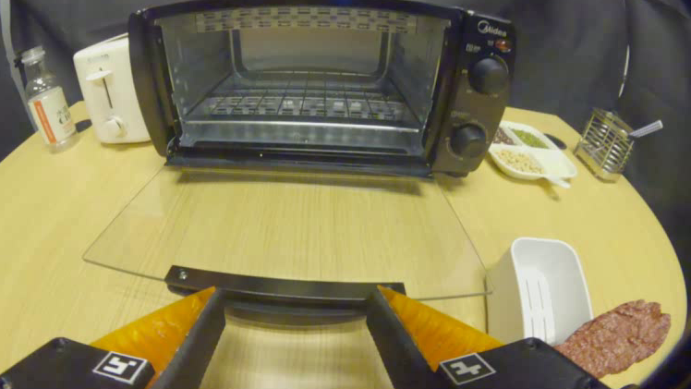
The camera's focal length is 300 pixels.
Input: Which is the more faraway one, the point at x=317, y=112 or the white rectangular dish at pixel x=539, y=289?
[A] the white rectangular dish at pixel x=539, y=289
[B] the point at x=317, y=112
Output: B
Input: camera to the white toaster at pixel x=108, y=86 distance pls
[A] 7 cm
[B] 13 cm
[C] 25 cm
[D] 48 cm
Output: C
Input: Is the black toaster oven at pixel x=477, y=90 or is the point at x=237, y=92 the farther one from the camera?
[A] the point at x=237, y=92
[B] the black toaster oven at pixel x=477, y=90
Output: A
Input: Determine whether the point at x=368, y=68 is positioned farther from the camera than the point at x=114, y=233.
[A] No
[B] Yes
Output: B
Input: Tell me how far into the scene the point at x=450, y=91 sits, measured from the camera.
[A] 49 cm
[B] 12 cm
[C] 24 cm
Output: C
Input: I'd like the distance from the camera to the point at x=331, y=235.
[A] 3 cm
[B] 12 cm
[C] 6 cm
[D] 25 cm
Output: D
Input: Let me check the distance from the black toaster oven at pixel x=477, y=90 to the white rectangular dish at pixel x=539, y=289.
[A] 77 cm
[B] 32 cm
[C] 21 cm
[D] 50 cm
Output: C
